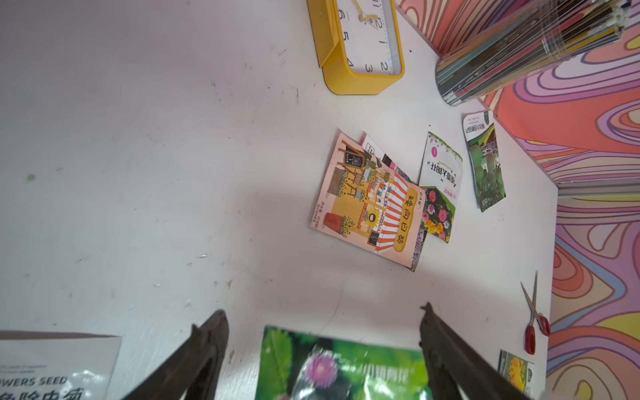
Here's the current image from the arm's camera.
In the image, the sideways direction toward the flower packet near [440, 183] for the gripper is right.
The correct sideways move for the gripper to avoid the shopfront packet near [367, 204] is to the left.
